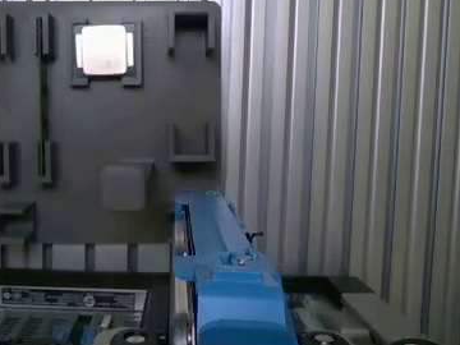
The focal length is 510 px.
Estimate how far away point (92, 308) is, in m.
0.445
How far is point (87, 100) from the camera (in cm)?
44.7
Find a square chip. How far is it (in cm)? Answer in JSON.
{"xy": [105, 51], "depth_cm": 43.2}
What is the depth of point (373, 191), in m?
0.464
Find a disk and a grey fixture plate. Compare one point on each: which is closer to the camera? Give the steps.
Disk: pixel (216, 284), depth ≈ 11.4 cm
Grey fixture plate: pixel (105, 130), depth ≈ 45.1 cm
Depths: 11.4 < 45.1
Answer: disk
